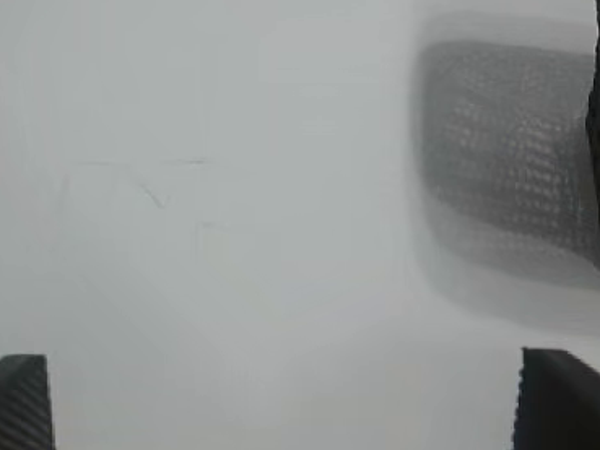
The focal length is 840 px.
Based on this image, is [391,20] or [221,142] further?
[391,20]

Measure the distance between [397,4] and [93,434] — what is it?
34.8 centimetres

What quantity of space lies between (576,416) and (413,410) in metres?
0.283

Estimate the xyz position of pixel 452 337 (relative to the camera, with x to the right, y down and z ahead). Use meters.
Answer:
(0.073, 0.054, 0.405)

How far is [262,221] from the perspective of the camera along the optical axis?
437 millimetres

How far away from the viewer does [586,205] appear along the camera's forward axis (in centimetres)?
46.5

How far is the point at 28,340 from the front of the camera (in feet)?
1.252

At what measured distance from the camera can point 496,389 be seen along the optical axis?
1.280ft

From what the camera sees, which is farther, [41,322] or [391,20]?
[391,20]

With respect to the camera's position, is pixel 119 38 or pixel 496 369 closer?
pixel 496 369

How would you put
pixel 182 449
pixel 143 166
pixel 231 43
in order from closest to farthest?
pixel 182 449 → pixel 143 166 → pixel 231 43

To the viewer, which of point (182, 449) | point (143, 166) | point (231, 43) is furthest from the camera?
point (231, 43)

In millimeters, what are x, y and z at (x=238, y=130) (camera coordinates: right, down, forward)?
(-35, -54, 477)

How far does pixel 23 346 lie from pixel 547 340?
0.246m

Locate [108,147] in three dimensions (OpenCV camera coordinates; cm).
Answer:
(-10.5, -4.3, 45.9)

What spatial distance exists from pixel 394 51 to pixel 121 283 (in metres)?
0.238

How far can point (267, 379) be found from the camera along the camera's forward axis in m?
0.382

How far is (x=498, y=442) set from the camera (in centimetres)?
37.4

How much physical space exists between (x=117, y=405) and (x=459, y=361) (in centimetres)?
15.8

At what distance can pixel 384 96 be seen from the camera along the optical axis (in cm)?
50.5

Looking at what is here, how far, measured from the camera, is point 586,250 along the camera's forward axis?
0.445 metres

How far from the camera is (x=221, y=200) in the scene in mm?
443
